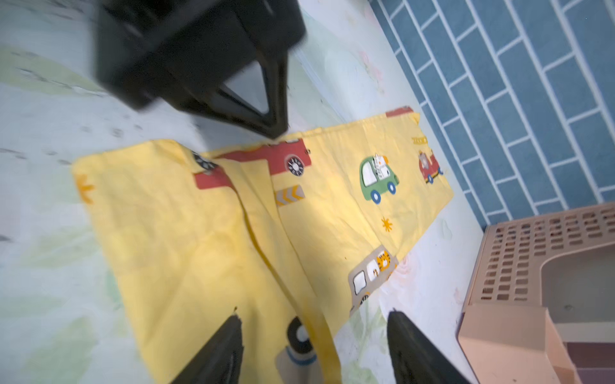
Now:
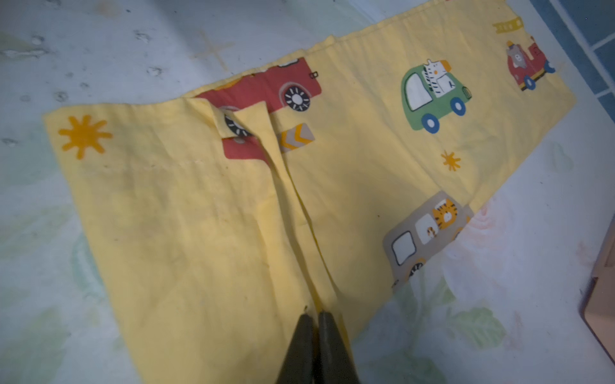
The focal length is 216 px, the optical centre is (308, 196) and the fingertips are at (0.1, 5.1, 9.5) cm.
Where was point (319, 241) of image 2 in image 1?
[307, 273]
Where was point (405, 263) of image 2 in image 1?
[359, 293]
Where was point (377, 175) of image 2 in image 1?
[343, 229]
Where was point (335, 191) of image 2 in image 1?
[317, 237]
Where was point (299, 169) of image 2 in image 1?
[294, 218]
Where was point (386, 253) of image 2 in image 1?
[349, 285]
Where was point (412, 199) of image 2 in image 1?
[365, 248]
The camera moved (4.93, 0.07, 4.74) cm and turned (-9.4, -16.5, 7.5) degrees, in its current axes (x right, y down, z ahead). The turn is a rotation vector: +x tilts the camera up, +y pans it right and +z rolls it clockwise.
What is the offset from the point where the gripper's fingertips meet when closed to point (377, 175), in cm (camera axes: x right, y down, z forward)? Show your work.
Same point in image 1: (343, 229)
Lens distortion: small
With the camera's turn undone = (343, 229) rotated by (9.4, 16.5, -7.5) degrees = (413, 185)
Shift in x = 413 − 377 = 36 px
Pixels from centre = 413 − 308 = 105 px
Depth = (focal length × move right − pixels from centre × move ahead) ÷ shift = (216 × 4.93 − 105 × 4.74) ÷ 36 = (1064.88 − 497.7) ÷ 36 = 567.18 ÷ 36 = 15.8 cm
Right of the camera = (x − centre x) × depth ÷ focal length = (377 − 308) × 15.8 ÷ 216 = 5.0 cm
Down from the camera = (y − centre y) × depth ÷ focal length = (175 − 196) × 15.8 ÷ 216 = -1.5 cm
From the fingertips = (right, down, depth) − fingertips = (5.0, -1.5, 15.8) − (0.1, 5.1, 9.5) = (4.9, -6.6, 6.3) cm
Between the fingers? no
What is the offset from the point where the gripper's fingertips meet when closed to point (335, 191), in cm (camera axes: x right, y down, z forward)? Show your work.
Same point in image 1: (317, 237)
Lens distortion: small
With the camera's turn undone = (317, 237) rotated by (9.4, 16.5, -7.5) degrees = (384, 196)
Shift in x = 384 − 335 = 49 px
Pixels from centre = 384 − 308 = 76 px
Depth = (focal length × move right − pixels from centre × move ahead) ÷ shift = (216 × 4.93 − 76 × 4.74) ÷ 49 = (1064.88 − 360.24) ÷ 49 = 704.64 ÷ 49 = 14.4 cm
Right of the camera = (x − centre x) × depth ÷ focal length = (335 − 308) × 14.4 ÷ 216 = 1.8 cm
Down from the camera = (y − centre y) × depth ÷ focal length = (191 − 196) × 14.4 ÷ 216 = -0.3 cm
From the fingertips = (right, down, depth) − fingertips = (1.8, -0.3, 14.4) − (0.1, 5.1, 9.5) = (1.7, -5.4, 4.9) cm
Between the fingers? no
